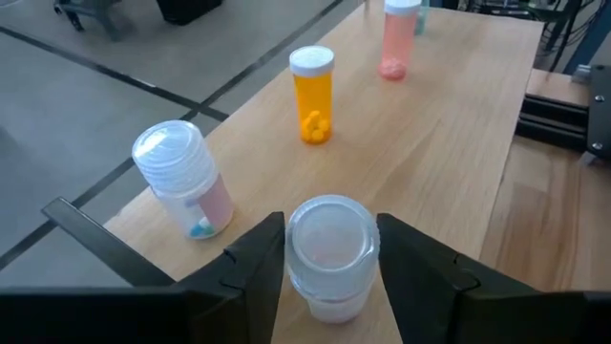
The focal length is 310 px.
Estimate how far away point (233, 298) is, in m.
0.052
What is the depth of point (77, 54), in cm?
261.6
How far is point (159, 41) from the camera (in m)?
2.669
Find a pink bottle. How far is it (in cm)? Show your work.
Position in the image: (395, 47)
Opposite edges: (384, 38), (412, 40)
Size in the image = sqrt((412 - 384)^2 + (40 - 38)^2) = 28 px
Physical size ≈ 2.3 cm
Depth = focal length * physical size / size in the image = 310 * 2.3 / 28 = 25.5 cm
